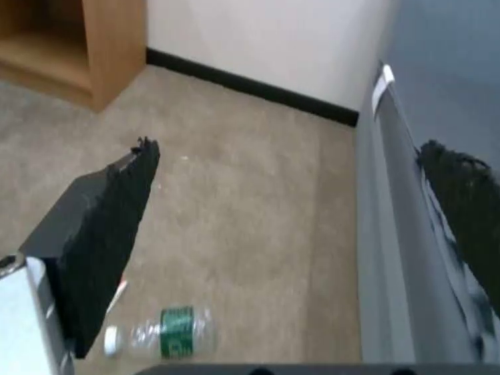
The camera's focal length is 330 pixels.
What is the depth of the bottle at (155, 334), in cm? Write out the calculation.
Real size ≈ 19.3 cm
Edges: (104, 340), (215, 328)
Size in pixels = √((215 - 104)² + (340 - 328)²) = 112 px
Distance from the camera = focal length · real size / size in pixels = 330 · 19.3 / 112 = 56.9 cm
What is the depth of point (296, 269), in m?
0.76
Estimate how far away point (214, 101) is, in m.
1.16
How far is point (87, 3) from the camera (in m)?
0.87
